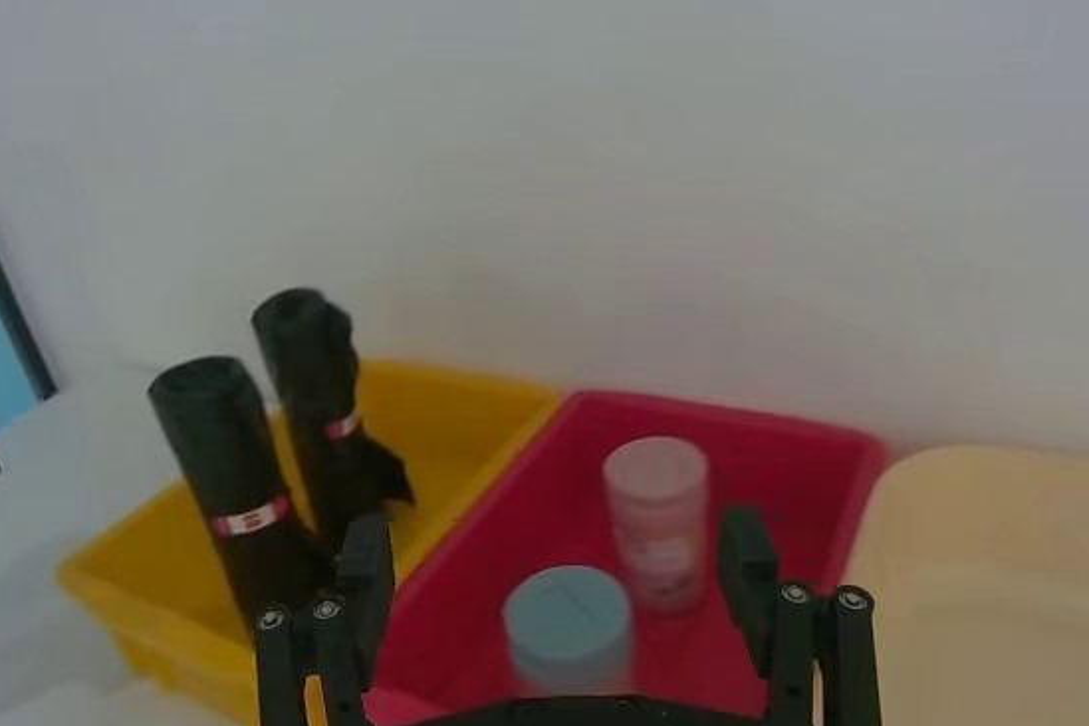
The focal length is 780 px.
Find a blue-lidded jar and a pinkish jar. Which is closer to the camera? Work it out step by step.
Blue-lidded jar: pixel (564, 619), depth: about 30.4 cm
Pinkish jar: pixel (657, 518), depth: about 37.0 cm
Comparison: 30.4 < 37.0
Answer: blue-lidded jar
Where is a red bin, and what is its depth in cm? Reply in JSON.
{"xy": [818, 453], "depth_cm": 41.5}
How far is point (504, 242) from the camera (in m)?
0.48
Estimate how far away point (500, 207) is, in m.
0.47
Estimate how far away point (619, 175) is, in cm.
42.5
